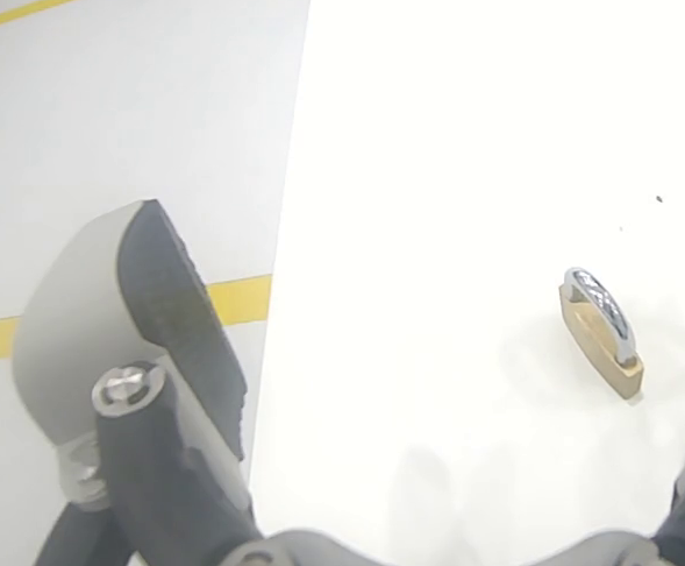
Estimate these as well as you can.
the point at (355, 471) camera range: 24 centimeters.
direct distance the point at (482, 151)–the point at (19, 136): 206 centimeters.
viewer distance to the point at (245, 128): 155 centimeters.
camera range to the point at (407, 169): 31 centimeters.
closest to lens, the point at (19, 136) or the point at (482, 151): The point at (482, 151).
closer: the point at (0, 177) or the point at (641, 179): The point at (641, 179).
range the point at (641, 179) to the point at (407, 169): 13 centimeters.
